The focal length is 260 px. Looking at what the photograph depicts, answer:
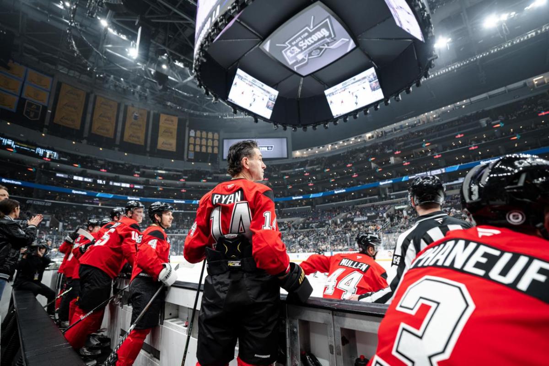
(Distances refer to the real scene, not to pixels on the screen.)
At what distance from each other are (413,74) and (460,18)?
18837mm

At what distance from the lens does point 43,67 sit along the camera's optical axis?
78.2 feet

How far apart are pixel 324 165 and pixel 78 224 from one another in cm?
2823

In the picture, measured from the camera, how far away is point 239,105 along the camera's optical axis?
18.3ft

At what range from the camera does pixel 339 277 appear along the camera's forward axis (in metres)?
2.66

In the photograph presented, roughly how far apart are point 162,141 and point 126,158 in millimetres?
4755

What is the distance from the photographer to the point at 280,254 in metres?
1.31

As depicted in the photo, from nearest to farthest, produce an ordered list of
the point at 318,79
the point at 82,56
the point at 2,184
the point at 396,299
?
the point at 396,299 → the point at 318,79 → the point at 82,56 → the point at 2,184

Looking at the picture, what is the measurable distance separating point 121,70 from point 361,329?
27.5 metres

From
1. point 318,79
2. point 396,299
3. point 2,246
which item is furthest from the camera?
point 318,79

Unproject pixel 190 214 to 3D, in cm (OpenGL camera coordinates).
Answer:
(-1104, -416, -3428)

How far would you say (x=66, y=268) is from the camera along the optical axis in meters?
5.00

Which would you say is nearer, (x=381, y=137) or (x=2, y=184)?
(x=2, y=184)

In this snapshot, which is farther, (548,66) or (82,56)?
(548,66)

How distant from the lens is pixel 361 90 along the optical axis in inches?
217

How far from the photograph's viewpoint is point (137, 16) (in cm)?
1026

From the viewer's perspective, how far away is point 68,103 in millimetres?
25219

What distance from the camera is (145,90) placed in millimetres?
25453

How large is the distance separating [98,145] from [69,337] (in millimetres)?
32077

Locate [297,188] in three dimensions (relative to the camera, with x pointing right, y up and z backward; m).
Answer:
(3.07, -0.76, -34.84)

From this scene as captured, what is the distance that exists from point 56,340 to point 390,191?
30.7 m

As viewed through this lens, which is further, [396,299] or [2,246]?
[2,246]

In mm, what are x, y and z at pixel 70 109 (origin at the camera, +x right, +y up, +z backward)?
(-19785, 7112, -25391)
